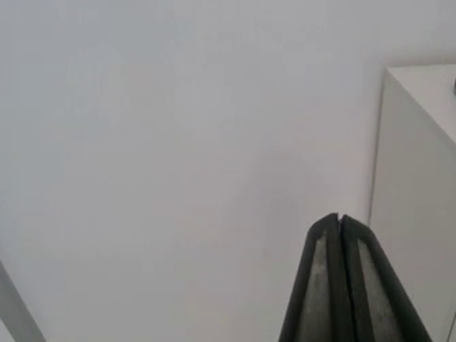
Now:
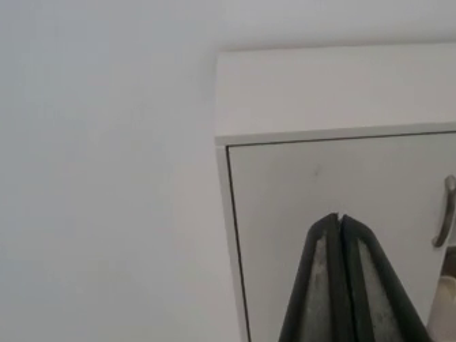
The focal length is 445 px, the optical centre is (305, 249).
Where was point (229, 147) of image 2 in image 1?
out of view
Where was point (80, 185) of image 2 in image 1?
[213, 210]
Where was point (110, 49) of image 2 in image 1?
[273, 61]
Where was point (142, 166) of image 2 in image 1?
[282, 189]
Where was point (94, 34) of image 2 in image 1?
[259, 44]
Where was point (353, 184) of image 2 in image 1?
out of view
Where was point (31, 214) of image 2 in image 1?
[156, 241]
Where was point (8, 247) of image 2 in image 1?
[126, 276]
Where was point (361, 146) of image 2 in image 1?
out of view
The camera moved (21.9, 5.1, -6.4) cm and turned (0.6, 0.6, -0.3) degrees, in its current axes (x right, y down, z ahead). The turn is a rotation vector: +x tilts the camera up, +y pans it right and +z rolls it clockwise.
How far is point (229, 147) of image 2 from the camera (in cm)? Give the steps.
Same point in image 1: out of view, so can't triangulate
Depth ≈ 41.7 cm
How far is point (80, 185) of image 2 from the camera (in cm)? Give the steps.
Same point in image 1: (213, 210)
Lens distortion: small
Corrected for the turn = (213, 210) rotated by (-0.6, -0.6, 0.3) degrees = (208, 214)
Shift in x = 208 − 80 = 128 px
Pixels from centre = 208 − 305 = -97 px
Depth = (focal length × move right − pixels from centre × move ahead) / shift = (445 × 21.9 − (-97) × (-6.4)) / 128 = (9745.5 − 620.8) / 128 = 9124.7 / 128 = 71.3 cm
